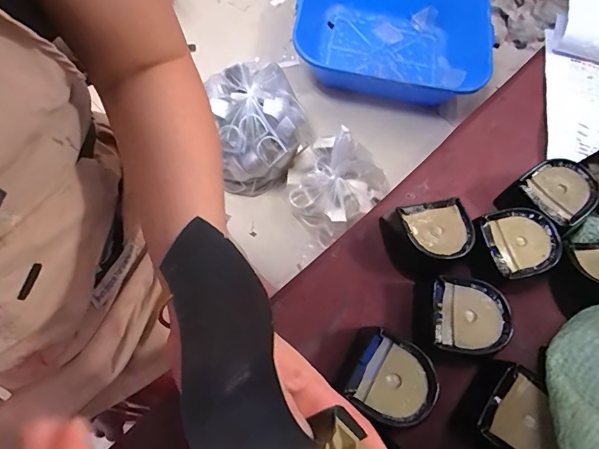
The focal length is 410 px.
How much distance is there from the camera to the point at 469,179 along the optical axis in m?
0.394

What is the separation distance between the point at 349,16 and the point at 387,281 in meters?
1.290

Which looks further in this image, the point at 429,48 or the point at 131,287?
the point at 429,48

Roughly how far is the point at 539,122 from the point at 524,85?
43 millimetres

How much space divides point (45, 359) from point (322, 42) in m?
1.265

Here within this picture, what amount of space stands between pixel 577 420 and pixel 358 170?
0.886m

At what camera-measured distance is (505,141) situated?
1.337ft

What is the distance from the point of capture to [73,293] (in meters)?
0.338

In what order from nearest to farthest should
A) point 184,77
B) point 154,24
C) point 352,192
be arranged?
point 154,24
point 184,77
point 352,192

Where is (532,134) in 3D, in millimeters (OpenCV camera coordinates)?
(241, -93, 420)

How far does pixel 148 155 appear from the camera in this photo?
28.8cm

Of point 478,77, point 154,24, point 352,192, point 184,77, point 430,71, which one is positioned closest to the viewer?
point 154,24

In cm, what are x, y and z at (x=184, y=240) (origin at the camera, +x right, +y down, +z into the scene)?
(-7.2, 1.0, 25.4)

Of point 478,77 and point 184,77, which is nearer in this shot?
point 184,77

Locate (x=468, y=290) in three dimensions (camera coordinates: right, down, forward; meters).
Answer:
(0.128, 0.050, 0.309)

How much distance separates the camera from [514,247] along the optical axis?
327 millimetres

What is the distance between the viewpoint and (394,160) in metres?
1.197

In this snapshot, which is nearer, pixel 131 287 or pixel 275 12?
pixel 131 287

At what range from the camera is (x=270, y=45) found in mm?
1402

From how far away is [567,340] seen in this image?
264 millimetres

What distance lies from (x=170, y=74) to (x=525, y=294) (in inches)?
13.10

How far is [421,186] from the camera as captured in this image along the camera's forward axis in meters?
0.380

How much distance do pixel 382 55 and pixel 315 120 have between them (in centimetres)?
35.5
